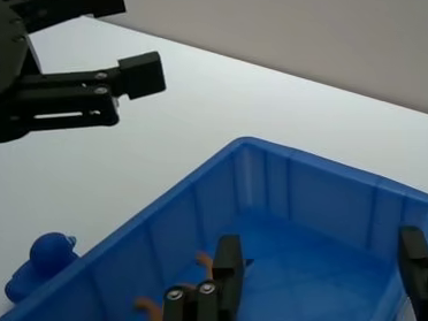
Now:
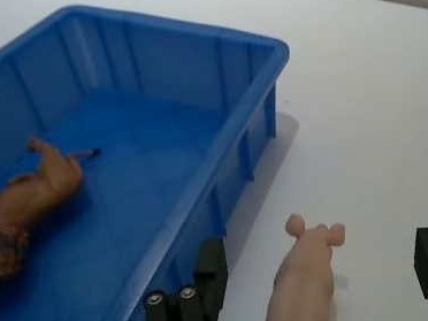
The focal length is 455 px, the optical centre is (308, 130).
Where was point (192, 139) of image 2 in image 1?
[335, 277]
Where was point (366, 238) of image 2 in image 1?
out of view
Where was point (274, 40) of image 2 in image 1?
out of view
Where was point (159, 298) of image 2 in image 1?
on the gripper
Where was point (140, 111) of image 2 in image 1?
[288, 238]
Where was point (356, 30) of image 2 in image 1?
out of view
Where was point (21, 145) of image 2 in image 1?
[185, 260]
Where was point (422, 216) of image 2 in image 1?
out of view
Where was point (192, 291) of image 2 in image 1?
on the gripper
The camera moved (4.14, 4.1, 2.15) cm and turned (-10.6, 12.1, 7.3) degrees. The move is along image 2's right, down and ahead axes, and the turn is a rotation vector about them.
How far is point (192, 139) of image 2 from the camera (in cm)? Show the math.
Same point in image 1: (335, 277)
Lens distortion: small
Without the rotation = (335, 277) rotated by (10.6, -12.1, -7.3) degrees = (252, 190)
Parallax in x = 252 - 192 = 60 px
Pixels from centre = 252 - 308 = -56 px
Depth = (focal length * move right - pixels from centre * move ahead) / parallax = (455 * 4.14 - (-56) * 2.15) / 60 = (1883.7 - (-120.4)) / 60 = 2004.1 / 60 = 33.4 cm
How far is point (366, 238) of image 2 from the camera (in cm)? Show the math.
Same point in image 1: out of view, so can't triangulate
Depth by eye: about 27.6 cm
